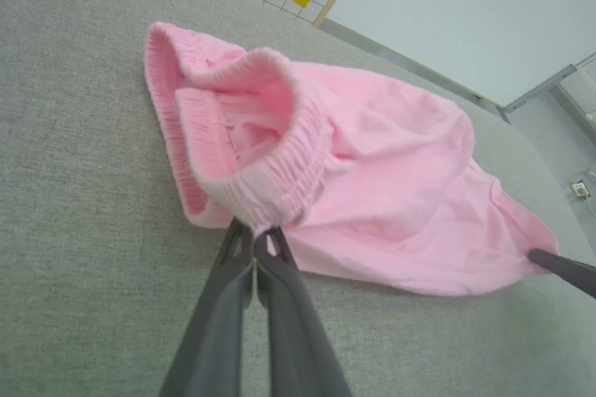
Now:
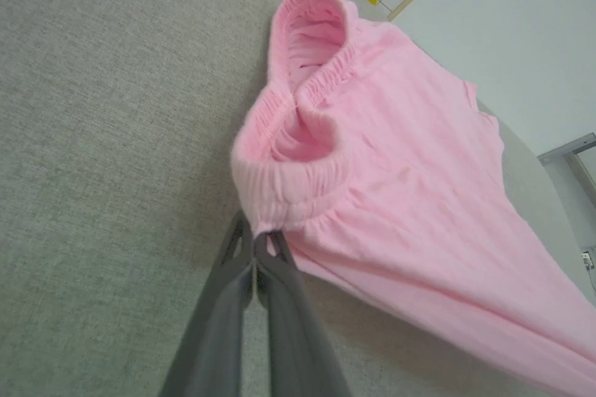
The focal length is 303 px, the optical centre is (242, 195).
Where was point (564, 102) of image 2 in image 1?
[537, 39]
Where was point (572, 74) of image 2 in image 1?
[541, 9]
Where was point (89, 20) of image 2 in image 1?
out of view
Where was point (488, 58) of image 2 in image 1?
[451, 11]
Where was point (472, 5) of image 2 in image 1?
out of view
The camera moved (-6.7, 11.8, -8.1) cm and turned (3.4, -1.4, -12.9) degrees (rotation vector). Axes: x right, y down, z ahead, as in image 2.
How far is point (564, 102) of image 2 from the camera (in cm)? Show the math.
Same point in image 1: (537, 39)
Lens distortion: too large to triangulate
Depth ≈ 113.0 cm
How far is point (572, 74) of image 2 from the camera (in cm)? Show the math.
Same point in image 1: (541, 9)
Lens distortion: too large to triangulate
Depth ≈ 103.2 cm
